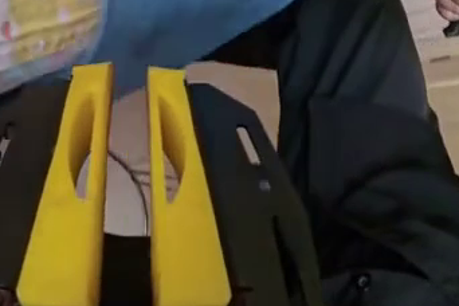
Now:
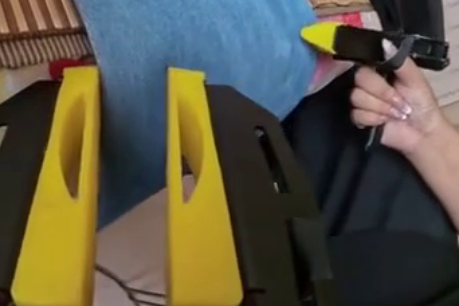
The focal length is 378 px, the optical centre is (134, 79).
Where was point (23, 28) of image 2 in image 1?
out of view
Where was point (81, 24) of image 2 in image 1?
out of view
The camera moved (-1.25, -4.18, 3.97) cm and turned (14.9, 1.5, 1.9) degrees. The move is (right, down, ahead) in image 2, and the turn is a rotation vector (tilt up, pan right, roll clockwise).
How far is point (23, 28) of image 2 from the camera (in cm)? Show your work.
Same point in image 1: out of view, so can't triangulate
Depth by eye ≈ 18.1 cm
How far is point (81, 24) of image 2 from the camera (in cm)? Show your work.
Same point in image 1: out of view, so can't triangulate
Depth by eye ≈ 20.5 cm
